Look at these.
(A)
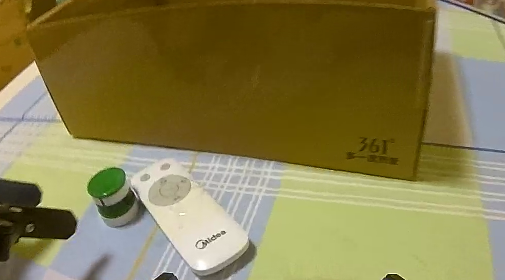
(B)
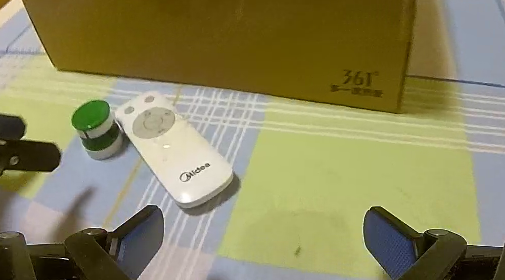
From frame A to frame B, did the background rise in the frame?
Yes.
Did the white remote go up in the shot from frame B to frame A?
No.
